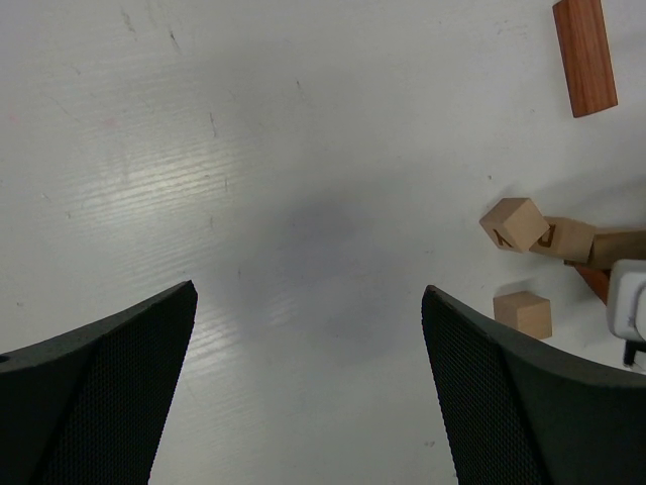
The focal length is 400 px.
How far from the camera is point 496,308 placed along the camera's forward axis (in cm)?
32.2

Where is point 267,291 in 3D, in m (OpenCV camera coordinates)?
(-0.039, 0.033, 0.285)

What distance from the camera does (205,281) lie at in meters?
0.28

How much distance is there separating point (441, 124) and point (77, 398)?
0.941 feet

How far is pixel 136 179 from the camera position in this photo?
259 millimetres

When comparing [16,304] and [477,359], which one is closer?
[477,359]

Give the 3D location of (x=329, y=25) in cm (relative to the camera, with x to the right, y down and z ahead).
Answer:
(0.6, -15.2, 27.3)

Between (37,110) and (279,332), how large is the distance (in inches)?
8.37

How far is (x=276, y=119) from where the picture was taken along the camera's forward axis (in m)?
0.27

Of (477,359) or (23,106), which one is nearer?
(477,359)

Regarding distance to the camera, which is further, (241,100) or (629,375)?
(241,100)

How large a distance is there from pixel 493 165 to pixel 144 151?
0.26 meters

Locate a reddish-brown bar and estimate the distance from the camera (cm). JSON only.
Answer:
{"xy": [585, 56], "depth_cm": 29.9}

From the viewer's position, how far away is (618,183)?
336 millimetres

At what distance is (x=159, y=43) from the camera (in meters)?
0.25

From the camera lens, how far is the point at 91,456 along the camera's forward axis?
84 mm

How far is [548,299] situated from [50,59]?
406mm

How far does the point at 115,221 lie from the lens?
0.26m
